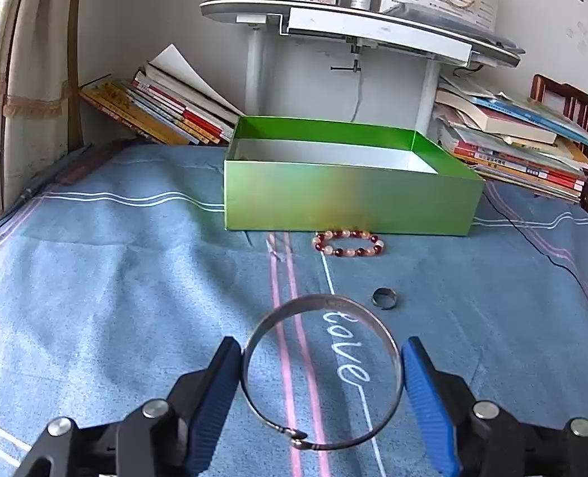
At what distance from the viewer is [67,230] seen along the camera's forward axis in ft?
1.042

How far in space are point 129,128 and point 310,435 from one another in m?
0.557

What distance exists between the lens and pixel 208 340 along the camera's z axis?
21.7cm

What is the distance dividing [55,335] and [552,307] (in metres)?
0.433

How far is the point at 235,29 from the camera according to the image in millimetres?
587

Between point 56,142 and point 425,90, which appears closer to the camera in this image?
point 56,142

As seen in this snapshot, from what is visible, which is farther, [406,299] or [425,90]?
[425,90]

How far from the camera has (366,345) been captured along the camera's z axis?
0.224 meters

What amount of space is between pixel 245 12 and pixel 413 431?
0.462 m

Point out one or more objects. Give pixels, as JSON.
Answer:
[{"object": "red bead bracelet", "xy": [349, 243]}, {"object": "thin silver bangle", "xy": [321, 372]}]

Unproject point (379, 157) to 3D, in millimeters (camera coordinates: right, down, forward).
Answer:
(130, -126, 510)

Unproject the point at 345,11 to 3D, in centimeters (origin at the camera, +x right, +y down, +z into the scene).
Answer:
(5.7, -28.0, 35.4)

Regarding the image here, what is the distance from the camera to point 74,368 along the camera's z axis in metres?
0.180

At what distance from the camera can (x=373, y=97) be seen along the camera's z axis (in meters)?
0.679

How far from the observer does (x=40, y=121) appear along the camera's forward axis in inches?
14.06

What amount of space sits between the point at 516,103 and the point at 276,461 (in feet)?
1.912

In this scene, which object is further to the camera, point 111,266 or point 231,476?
point 111,266

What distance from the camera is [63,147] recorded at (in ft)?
1.427
